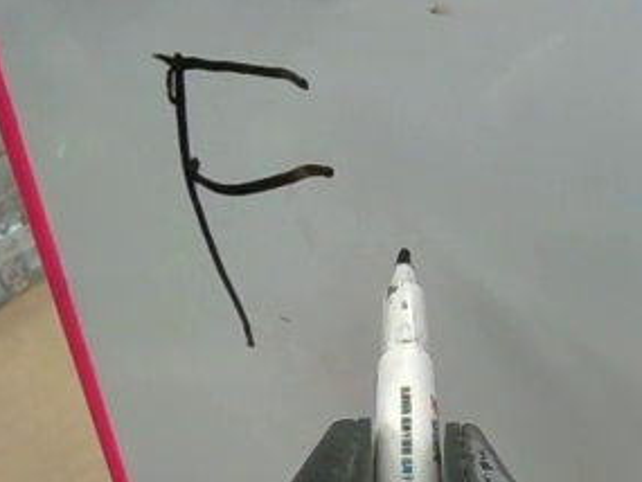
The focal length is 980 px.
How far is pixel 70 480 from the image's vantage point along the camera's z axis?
1.449ft

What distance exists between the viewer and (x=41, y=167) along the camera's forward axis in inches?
10.00

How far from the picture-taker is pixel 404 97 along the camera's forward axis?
0.214m

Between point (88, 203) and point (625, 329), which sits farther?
point (88, 203)

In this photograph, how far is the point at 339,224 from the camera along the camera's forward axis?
235 millimetres

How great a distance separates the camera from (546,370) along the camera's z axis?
23.3 centimetres

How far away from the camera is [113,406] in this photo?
0.966 ft

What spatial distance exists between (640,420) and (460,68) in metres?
0.096

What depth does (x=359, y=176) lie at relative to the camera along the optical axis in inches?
8.93

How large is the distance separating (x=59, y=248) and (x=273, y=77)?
0.084m

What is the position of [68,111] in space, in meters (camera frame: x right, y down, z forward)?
(-0.060, -0.031, 0.243)

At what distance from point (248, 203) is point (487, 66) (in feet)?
0.228

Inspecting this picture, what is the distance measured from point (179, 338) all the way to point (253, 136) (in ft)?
0.225

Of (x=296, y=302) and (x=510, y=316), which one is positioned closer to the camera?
(x=510, y=316)

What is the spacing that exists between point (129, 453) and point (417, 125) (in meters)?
0.148

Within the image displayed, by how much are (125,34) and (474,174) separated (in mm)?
85

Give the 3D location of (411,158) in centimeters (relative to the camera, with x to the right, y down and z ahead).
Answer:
(2.1, -1.8, 22.0)

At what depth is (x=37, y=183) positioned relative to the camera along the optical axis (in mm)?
257

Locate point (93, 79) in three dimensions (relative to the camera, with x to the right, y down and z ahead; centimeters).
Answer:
(-5.2, -3.7, 23.6)

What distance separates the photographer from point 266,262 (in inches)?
9.79

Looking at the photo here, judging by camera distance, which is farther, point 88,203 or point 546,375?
point 88,203
